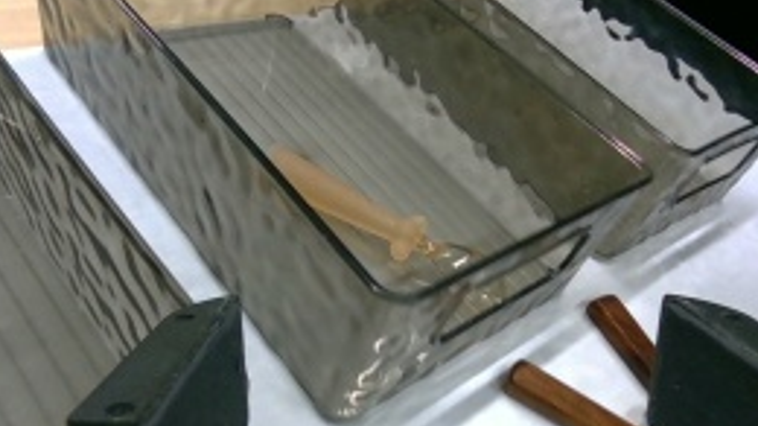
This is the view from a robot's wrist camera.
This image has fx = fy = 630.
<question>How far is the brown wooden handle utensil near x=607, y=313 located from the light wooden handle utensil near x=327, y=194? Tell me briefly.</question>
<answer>Close to 14.6 centimeters.</answer>
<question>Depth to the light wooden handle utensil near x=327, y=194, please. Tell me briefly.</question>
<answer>I'd say 30.5 centimeters.</answer>
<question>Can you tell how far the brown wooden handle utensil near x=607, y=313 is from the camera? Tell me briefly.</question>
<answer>The brown wooden handle utensil near x=607, y=313 sits about 30.0 centimeters away.</answer>
